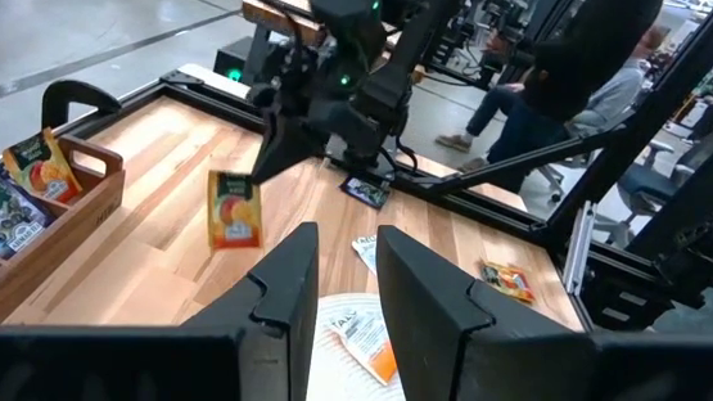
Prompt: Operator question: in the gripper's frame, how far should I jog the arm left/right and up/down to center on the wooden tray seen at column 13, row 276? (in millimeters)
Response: You'd move 244 mm left and 127 mm down.

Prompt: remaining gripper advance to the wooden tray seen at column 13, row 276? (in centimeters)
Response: 17.2 cm forward.

